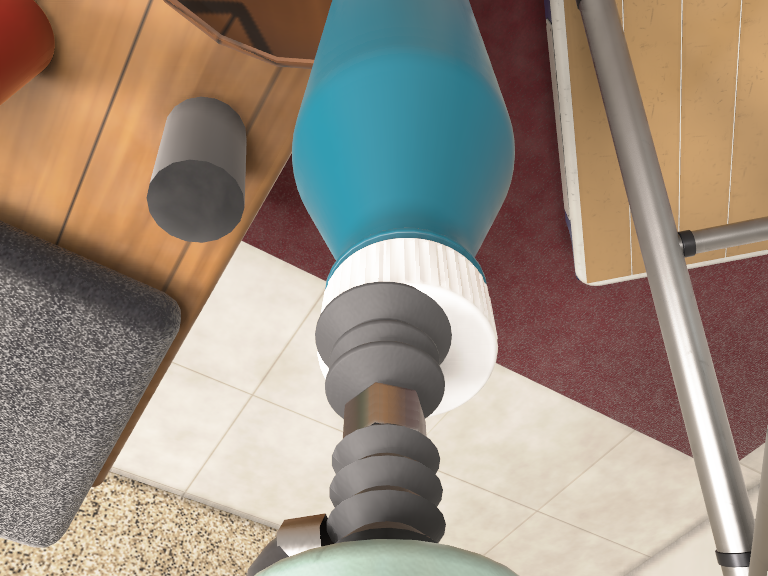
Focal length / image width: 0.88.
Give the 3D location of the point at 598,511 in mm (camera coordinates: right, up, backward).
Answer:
(689, -718, -2194)

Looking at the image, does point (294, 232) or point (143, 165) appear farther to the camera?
point (294, 232)

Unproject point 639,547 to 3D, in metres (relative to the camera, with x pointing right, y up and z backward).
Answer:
(0.865, -0.878, -2.311)

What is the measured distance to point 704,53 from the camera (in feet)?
3.88

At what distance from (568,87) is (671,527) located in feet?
5.43

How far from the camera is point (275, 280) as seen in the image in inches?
65.19

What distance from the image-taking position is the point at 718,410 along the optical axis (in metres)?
0.87

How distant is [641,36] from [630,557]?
6.046 feet

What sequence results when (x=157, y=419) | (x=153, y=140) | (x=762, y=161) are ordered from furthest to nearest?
(x=157, y=419)
(x=762, y=161)
(x=153, y=140)

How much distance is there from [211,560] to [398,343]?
2160 millimetres

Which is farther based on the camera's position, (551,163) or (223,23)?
(551,163)

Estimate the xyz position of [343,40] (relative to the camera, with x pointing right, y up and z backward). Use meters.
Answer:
(-0.012, 0.072, -0.200)

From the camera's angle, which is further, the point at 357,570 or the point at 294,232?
the point at 294,232

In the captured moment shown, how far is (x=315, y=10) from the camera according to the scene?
0.45 metres

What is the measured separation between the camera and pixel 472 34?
8.56 inches

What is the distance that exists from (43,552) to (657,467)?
1755 mm

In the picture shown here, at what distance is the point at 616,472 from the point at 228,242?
1.76m

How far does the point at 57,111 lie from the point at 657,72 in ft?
3.29

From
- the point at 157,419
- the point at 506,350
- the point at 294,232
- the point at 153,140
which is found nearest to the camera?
the point at 153,140

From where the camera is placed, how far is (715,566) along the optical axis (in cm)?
212.1

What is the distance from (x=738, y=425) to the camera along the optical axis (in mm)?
1938

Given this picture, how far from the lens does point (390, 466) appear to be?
0.09 meters

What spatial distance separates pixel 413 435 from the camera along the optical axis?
0.10 m
